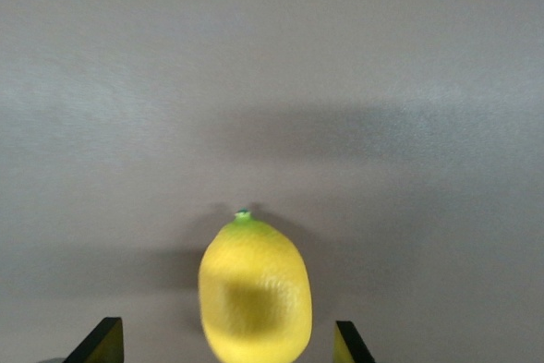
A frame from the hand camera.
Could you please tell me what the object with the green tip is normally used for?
It looks like a lemon, which is normally used to flavour food and drinks, though it may be an artificial one for display.
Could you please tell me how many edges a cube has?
Twelve edges
whats the distance to the fruit at (256, 296) from the gripper fingers
(in cm) Roughly is fine. Reply in plain English.
I estimate 3 cm.
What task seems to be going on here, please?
The gripper seems to be lining up to pick up the yellow fruit.
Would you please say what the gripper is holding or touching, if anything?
Nothing, it appears
